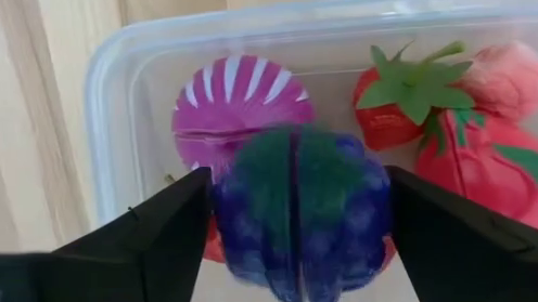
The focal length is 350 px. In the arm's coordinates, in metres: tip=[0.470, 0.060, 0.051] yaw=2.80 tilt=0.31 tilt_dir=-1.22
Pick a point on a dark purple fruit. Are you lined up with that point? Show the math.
Dark purple fruit: at (300, 215)
Going straight down, the gripper lands at: (295, 180)
Error right in the image: about 0.004 m
Error up in the image: about -0.002 m
Image right, in the arm's axes = (cos(yaw), sin(yaw)) = (cos(2.80), sin(2.80)) = (-0.942, 0.335)
Image up, in the arm's axes = (-sin(yaw), cos(yaw)) = (-0.335, -0.942)
Move = error right * image right + error up * image up = 0.004 * (-0.942, 0.335) + (-0.002) * (-0.335, -0.942) = (-0.003, 0.003) m
Target = tip + move = (0.470, 0.060) + (-0.003, 0.003) = (0.467, 0.063) m
Distance to move = sqrt((-0.003)^2 + 0.003^2) = 0.004 m
Lined up (within 0.02 m)? 0.004 < 0.02, so yes
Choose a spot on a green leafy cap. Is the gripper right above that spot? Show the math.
Green leafy cap: at (398, 102)
Going straight down, the gripper lands at: (295, 180)
Error right in the image: about 0.032 m
Error up in the image: about 0.023 m
Image right, in the arm's axes = (cos(yaw), sin(yaw)) = (cos(2.80), sin(2.80)) = (-0.942, 0.335)
Image up, in the arm's axes = (-sin(yaw), cos(yaw)) = (-0.335, -0.942)
Move = error right * image right + error up * image up = 0.032 * (-0.942, 0.335) + 0.023 * (-0.335, -0.942) = (-0.038, -0.011) m
Target = tip + move = (0.470, 0.060) + (-0.038, -0.011) = (0.432, 0.049) m
Distance to move = sqrt((-0.038)^2 + (-0.011)^2) = 0.040 m
Lined up (within 0.02 m)? 0.040 >= 0.02, so no
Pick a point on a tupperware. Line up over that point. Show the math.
Tupperware: at (119, 87)
Going straight down, the gripper lands at: (295, 180)
Error right in the image: about -0.091 m
Error up in the image: about 0.027 m
Image right, in the arm's axes = (cos(yaw), sin(yaw)) = (cos(2.80), sin(2.80)) = (-0.942, 0.335)
Image up, in the arm's axes = (-sin(yaw), cos(yaw)) = (-0.335, -0.942)
Move = error right * image right + error up * image up = -0.091 * (-0.942, 0.335) + 0.027 * (-0.335, -0.942) = (0.077, -0.056) m
Target = tip + move = (0.470, 0.060) + (0.077, -0.056) = (0.547, 0.004) m
Distance to move = sqrt(0.077^2 + (-0.056)^2) = 0.095 m
Lined up already (within 0.02 m)? 0.095 >= 0.02, so no
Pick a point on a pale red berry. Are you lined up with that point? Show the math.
Pale red berry: at (504, 76)
Going straight down, the gripper lands at: (295, 180)
Error right in the image: about 0.066 m
Error up in the image: about 0.032 m
Image right, in the arm's axes = (cos(yaw), sin(yaw)) = (cos(2.80), sin(2.80)) = (-0.942, 0.335)
Image up, in the arm's axes = (-sin(yaw), cos(yaw)) = (-0.335, -0.942)
Move = error right * image right + error up * image up = 0.066 * (-0.942, 0.335) + 0.032 * (-0.335, -0.942) = (-0.073, -0.008) m
Target = tip + move = (0.470, 0.060) + (-0.073, -0.008) = (0.397, 0.052) m
Distance to move = sqrt((-0.073)^2 + (-0.008)^2) = 0.073 m
Lined up (within 0.02 m)? 0.073 >= 0.02, so no
